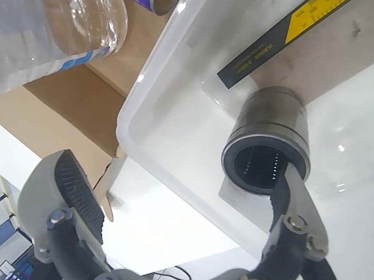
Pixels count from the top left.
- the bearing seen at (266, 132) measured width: 5 cm
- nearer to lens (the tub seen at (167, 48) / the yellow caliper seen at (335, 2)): the tub
